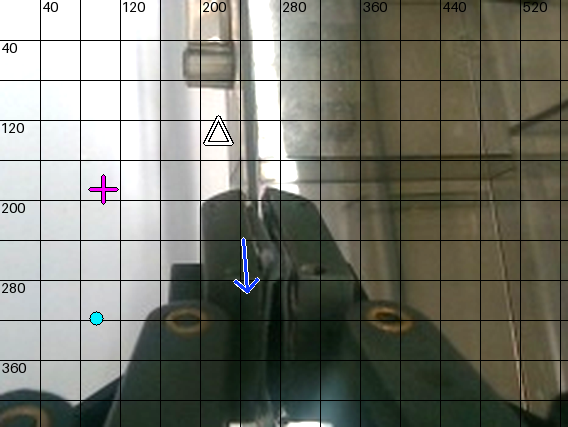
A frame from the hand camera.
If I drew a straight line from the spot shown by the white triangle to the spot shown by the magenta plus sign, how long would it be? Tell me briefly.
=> Straight line: 40 mm.
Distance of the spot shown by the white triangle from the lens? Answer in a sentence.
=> The spot shown by the white triangle sits about 167 mm away.
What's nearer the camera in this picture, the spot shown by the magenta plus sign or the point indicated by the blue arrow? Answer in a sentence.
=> I'd say the point indicated by the blue arrow.
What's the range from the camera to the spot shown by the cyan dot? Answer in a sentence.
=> It's roughly 148 mm from the lens.
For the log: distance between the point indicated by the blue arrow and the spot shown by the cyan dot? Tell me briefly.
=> roughly 88 mm
